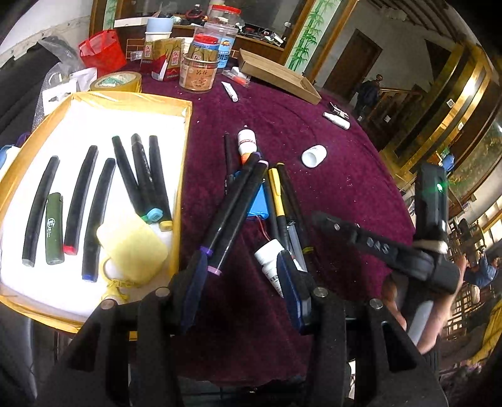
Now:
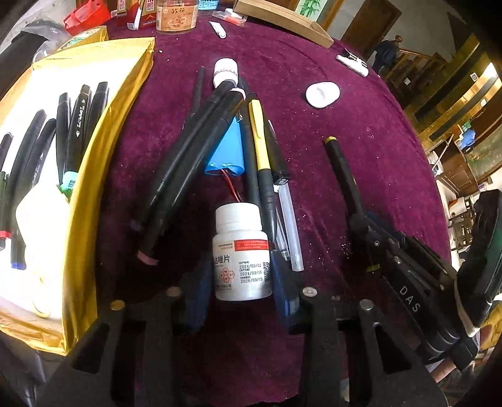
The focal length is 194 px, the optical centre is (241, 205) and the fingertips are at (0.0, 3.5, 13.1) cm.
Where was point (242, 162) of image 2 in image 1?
[267, 210]
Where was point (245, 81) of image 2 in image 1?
[260, 149]
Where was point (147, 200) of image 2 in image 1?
[213, 234]
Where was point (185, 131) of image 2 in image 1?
[233, 190]
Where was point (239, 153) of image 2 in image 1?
[264, 205]
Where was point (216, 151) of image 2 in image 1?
[252, 204]
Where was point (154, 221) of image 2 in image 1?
[220, 248]
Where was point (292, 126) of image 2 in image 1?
[293, 183]
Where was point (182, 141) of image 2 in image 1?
[232, 197]
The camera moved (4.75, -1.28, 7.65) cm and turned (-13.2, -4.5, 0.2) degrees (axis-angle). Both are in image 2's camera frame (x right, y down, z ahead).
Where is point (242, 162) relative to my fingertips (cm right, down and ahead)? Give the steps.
Match in image 1: (267, 210)
Lens distortion: small
Without the rotation = (267, 210) rotated by (13.2, 4.5, -0.2) degrees = (283, 164)
Parallax in x = 283 - 242 = 41 px
Pixels from centre = 283 - 241 = 42 px
Depth = (focal length × move right - pixels from centre × move ahead) / parallax = (194 × 4.75 - 42 × 7.65) / 41 = (921.5 - 321.3) / 41 = 600.2 / 41 = 14.6 cm
Right of the camera = (x - centre x) × depth / focal length = (242 - 241) × 14.6 / 194 = 0.1 cm
Down from the camera = (y - centre y) × depth / focal length = (162 - 205) × 14.6 / 194 = -3.2 cm
Offset = (right, down, depth) - fingertips = (0.1, -3.2, 14.6) - (0.0, 3.5, 13.1) = (0.1, -6.7, 1.5) cm
Is that point where the fingertips would close? no
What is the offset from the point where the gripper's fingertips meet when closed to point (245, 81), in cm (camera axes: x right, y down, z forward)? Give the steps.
Match in image 1: (260, 149)
Lens distortion: noticeable, but triangulation still works here
Without the rotation = (260, 149) rotated by (13.2, 4.5, -0.2) degrees = (278, 95)
Parallax in x = 278 - 245 = 33 px
Pixels from centre = 278 - 241 = 37 px
Depth = (focal length × move right - pixels from centre × move ahead) / parallax = (194 × 4.75 - 37 × 7.65) / 33 = (921.5 - 283.05) / 33 = 638.45 / 33 = 19.3 cm
Right of the camera ≈ 0.5 cm
Down from the camera ≈ -14.5 cm
Offset = (right, down, depth) - fingertips = (0.5, -14.5, 19.3) - (0.0, 3.5, 13.1) = (0.5, -18.0, 6.2) cm
Is that point where the fingertips would close? no
